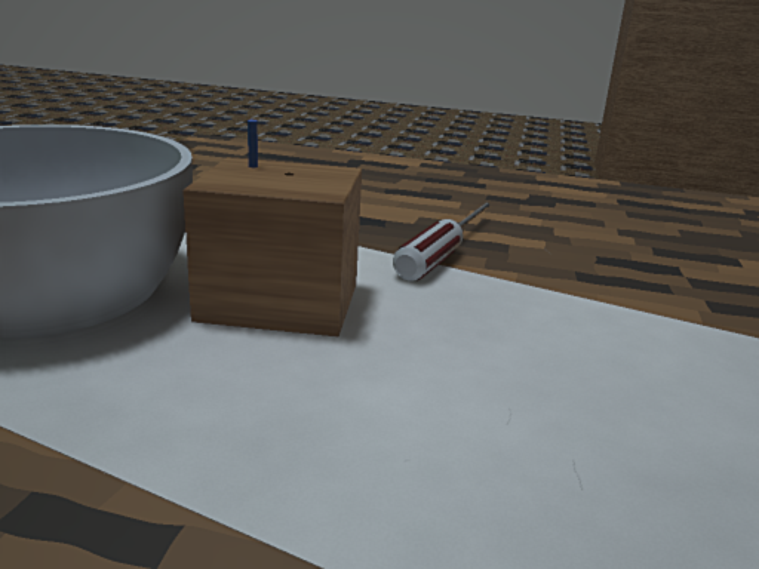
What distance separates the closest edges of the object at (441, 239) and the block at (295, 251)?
Approx. 0.021m

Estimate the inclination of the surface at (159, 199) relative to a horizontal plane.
Approx. 88 degrees

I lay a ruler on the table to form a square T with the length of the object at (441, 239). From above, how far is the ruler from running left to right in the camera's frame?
Approx. 25 degrees

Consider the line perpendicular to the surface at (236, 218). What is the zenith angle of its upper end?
Approx. 90 degrees

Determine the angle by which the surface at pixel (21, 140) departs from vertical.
Approx. 2 degrees

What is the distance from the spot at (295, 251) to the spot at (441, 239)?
Approx. 0.115m

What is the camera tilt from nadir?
Approx. 66 degrees

